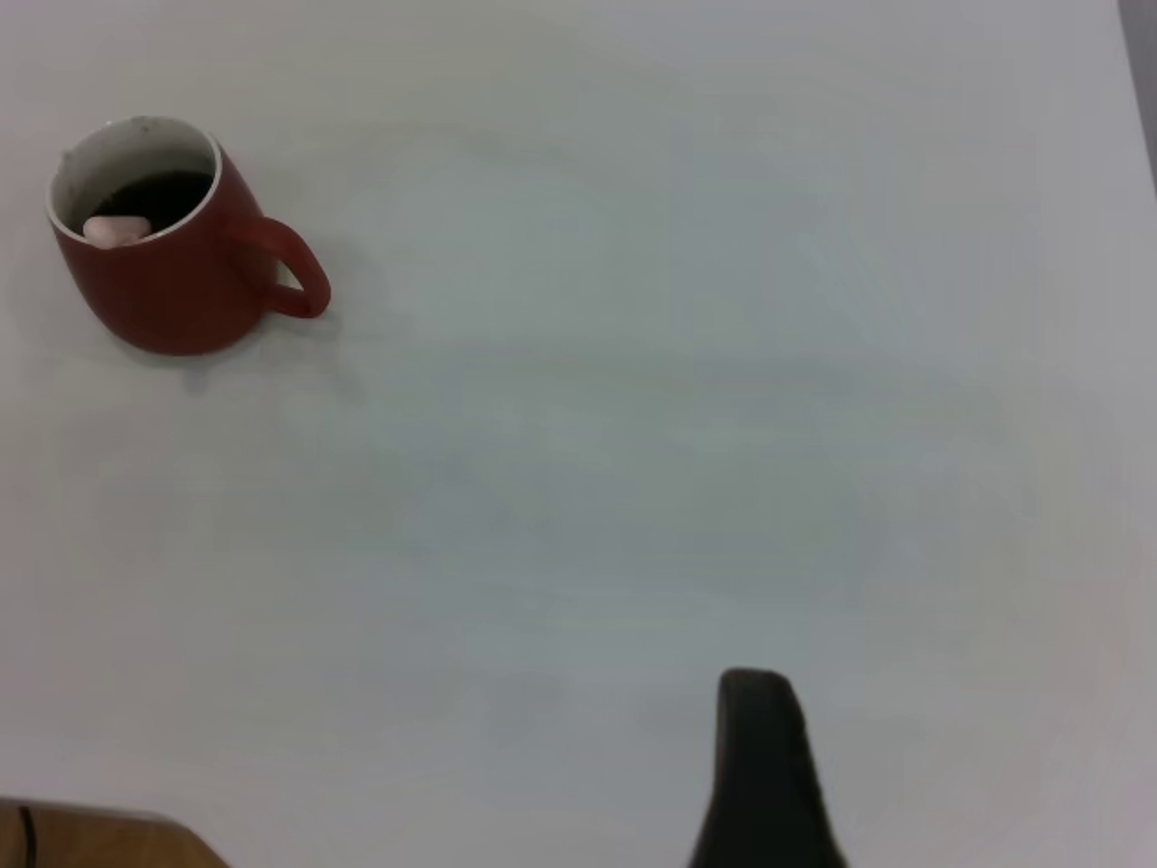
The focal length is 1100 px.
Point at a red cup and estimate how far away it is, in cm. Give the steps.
Position in the image: (172, 299)
Opposite edges: (97, 317), (248, 187)
Apparent size = sqrt((248 - 97)^2 + (317 - 187)^2) = 199 px
True size ≈ 10.2 cm
Distance from the camera = focal length * true size / apparent size = 1100 * 10.2 / 199 = 56.4 cm
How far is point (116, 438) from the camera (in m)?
0.549
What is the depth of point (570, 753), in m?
0.475
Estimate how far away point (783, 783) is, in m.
0.097
